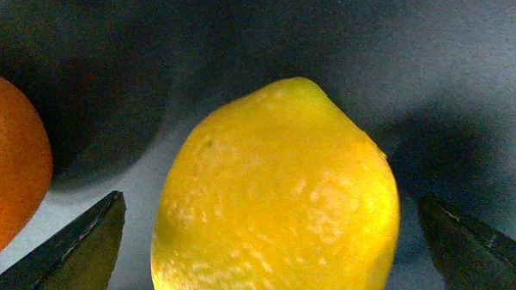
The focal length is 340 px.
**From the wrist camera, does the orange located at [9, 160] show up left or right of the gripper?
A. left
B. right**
A

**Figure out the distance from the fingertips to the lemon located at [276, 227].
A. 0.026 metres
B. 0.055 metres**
A

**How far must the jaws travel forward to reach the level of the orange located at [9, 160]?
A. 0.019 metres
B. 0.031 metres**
B

